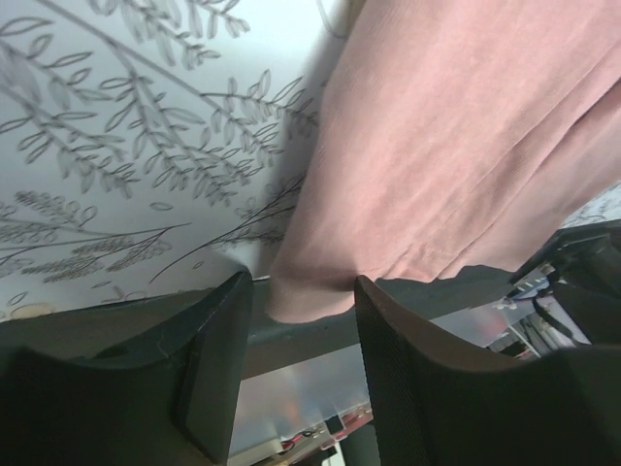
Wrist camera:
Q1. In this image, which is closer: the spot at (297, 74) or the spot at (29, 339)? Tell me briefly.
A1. The spot at (297, 74) is closest.

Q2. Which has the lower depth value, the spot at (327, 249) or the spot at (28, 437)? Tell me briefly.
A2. The spot at (28, 437) is nearer the lens.

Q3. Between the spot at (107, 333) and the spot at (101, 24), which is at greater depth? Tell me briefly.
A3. The spot at (107, 333), it's more distant.

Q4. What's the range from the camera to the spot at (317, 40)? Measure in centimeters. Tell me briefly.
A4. The camera is 8.4 cm from the spot at (317, 40).

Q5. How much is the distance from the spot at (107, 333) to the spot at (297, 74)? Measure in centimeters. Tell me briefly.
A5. approx 11.6 cm

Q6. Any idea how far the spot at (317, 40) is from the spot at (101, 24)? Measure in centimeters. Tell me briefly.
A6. I get 4.3 cm.

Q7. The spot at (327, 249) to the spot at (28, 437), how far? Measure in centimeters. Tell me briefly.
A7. Looks like 10.2 cm.

